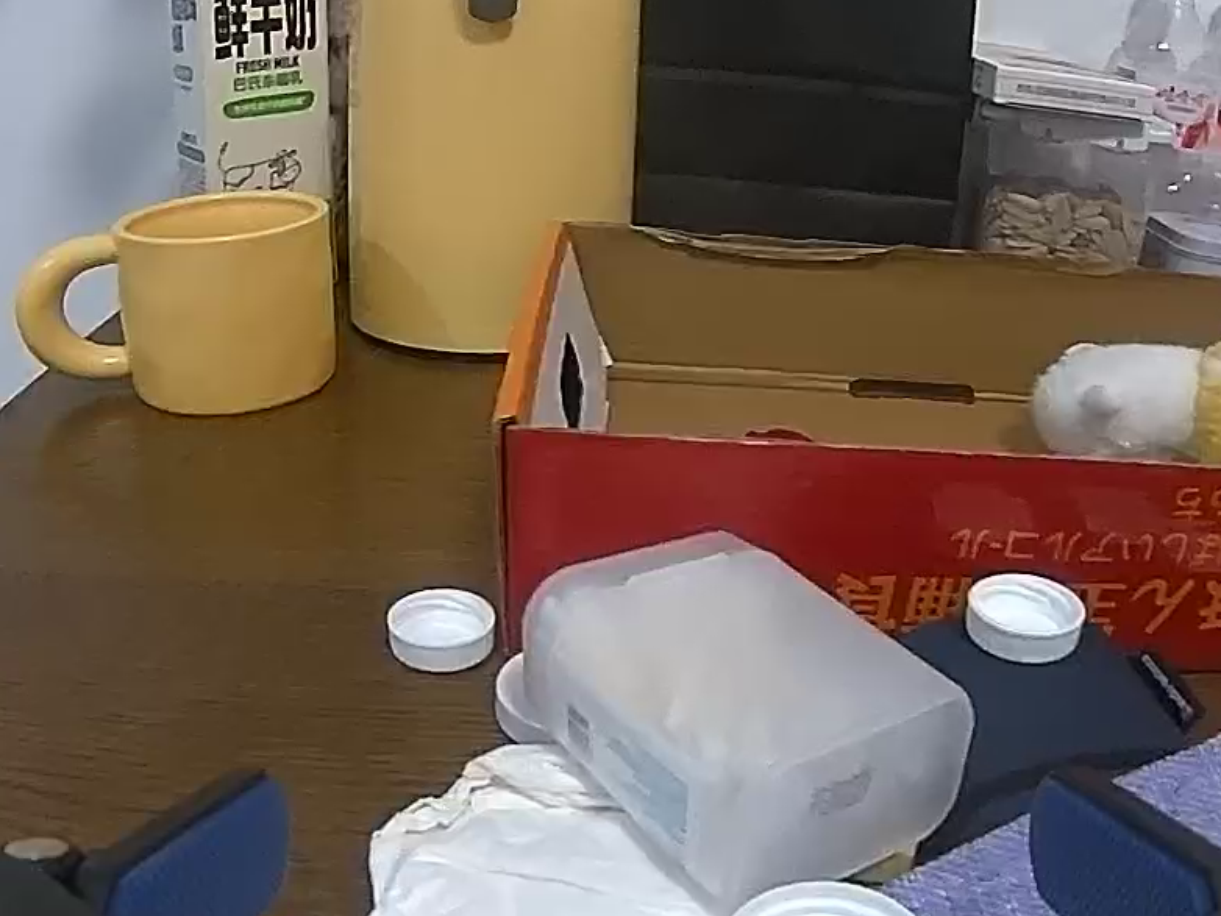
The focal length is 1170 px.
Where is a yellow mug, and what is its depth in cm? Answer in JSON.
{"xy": [230, 289], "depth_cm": 43.7}
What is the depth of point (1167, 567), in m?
0.302
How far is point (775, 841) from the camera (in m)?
0.209
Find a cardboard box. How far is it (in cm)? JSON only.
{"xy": [828, 401], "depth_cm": 50.2}
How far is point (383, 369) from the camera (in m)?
0.515
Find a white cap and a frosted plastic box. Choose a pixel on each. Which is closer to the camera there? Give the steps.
White cap: at (437, 628), depth ≈ 30.9 cm
Frosted plastic box: at (759, 726), depth ≈ 21.6 cm
Depths: 21.6 < 30.9
Closer: frosted plastic box
